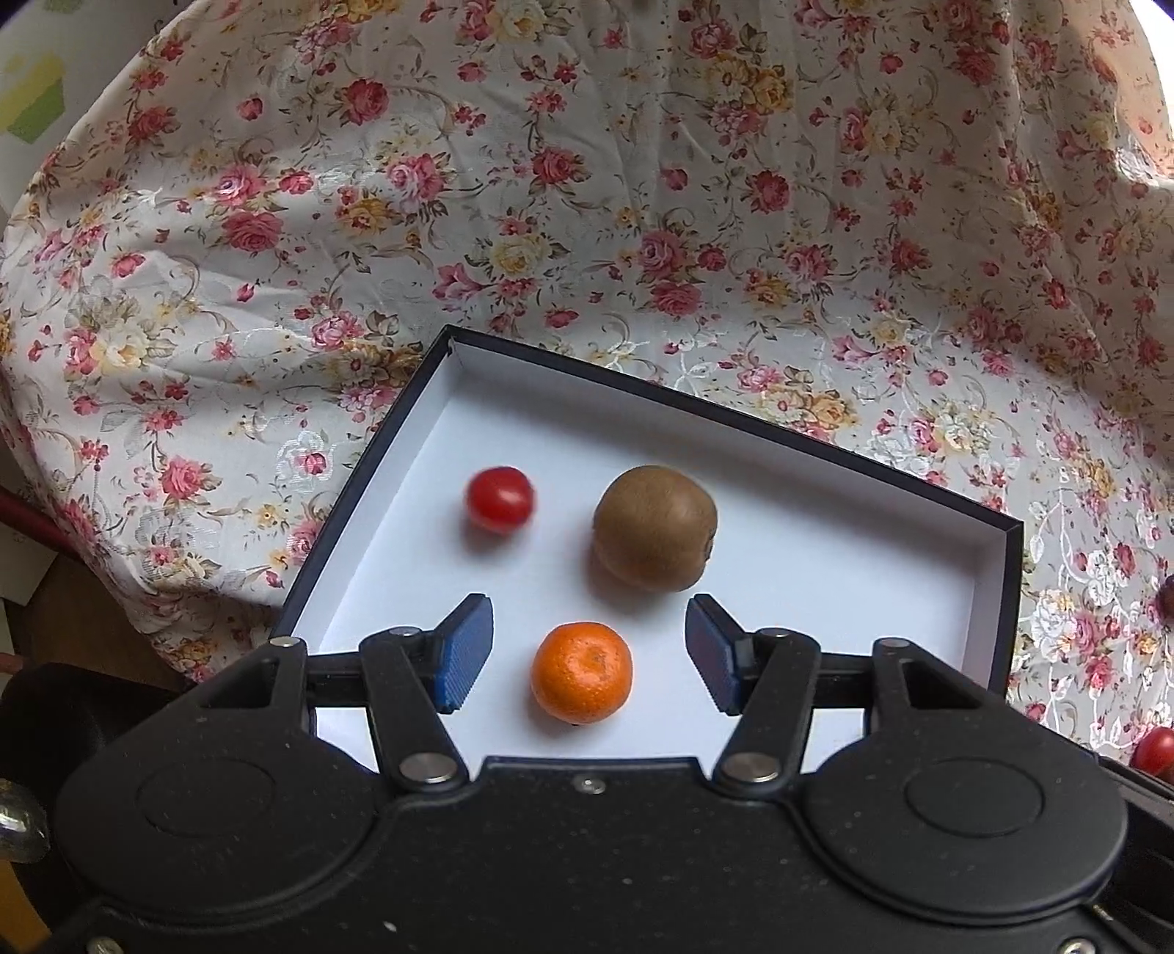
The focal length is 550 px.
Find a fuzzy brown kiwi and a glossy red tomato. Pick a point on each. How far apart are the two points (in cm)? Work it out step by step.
Fuzzy brown kiwi: pixel (655, 528), depth ≈ 21.5 cm
Glossy red tomato: pixel (500, 498), depth ≈ 23.2 cm
Gap in the image plane ≈ 6.5 cm
Depth gap = 23.2 - 21.5 = 1.7 cm
Total distance = √(gap in the image plane² + depth gap²) = √(6.5² + 1.7²) = 6.7 cm
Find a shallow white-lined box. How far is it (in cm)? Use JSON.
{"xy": [1002, 588], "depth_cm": 20.6}
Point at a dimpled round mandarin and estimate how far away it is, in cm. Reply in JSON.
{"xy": [582, 672], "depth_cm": 20.1}
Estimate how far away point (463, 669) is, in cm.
10.8
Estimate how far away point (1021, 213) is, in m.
0.23
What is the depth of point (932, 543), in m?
0.24
